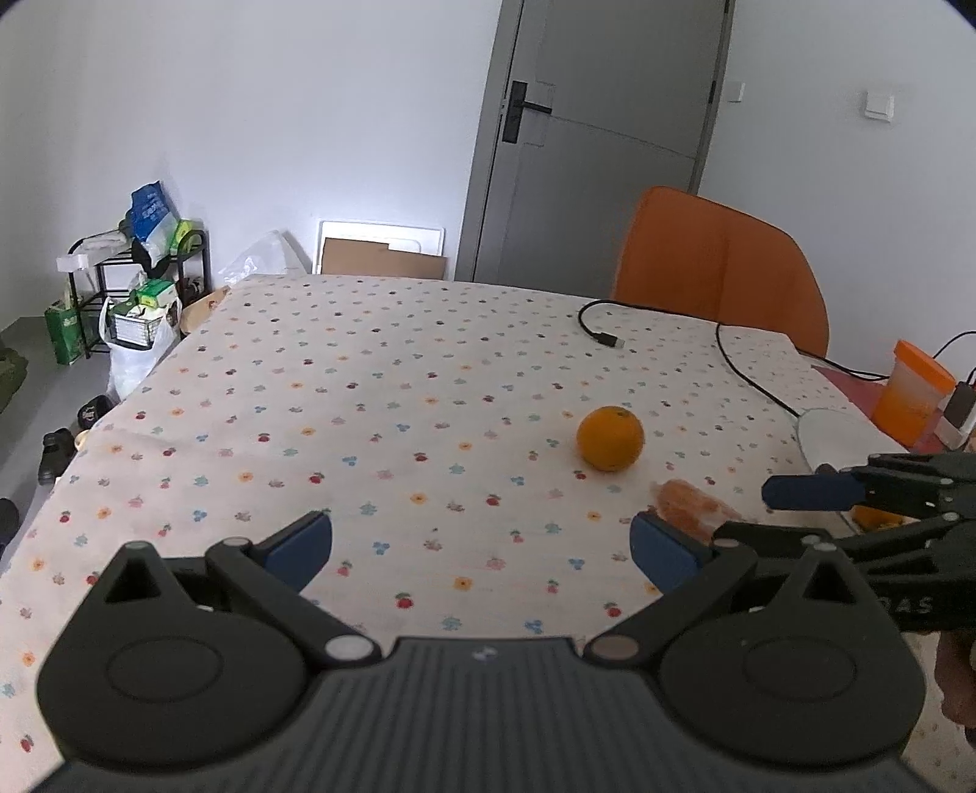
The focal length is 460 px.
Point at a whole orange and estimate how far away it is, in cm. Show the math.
Pixel: (611, 433)
Endpoints: (610, 406), (610, 471)
Size in the image = 471 - 406 = 65 px
Real size ≈ 3.7 cm
Depth = focal length · real size / size in the image = 460 · 3.7 / 65 = 26.2 cm
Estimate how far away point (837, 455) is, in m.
0.28
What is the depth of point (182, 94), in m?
1.11
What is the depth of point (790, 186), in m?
1.03
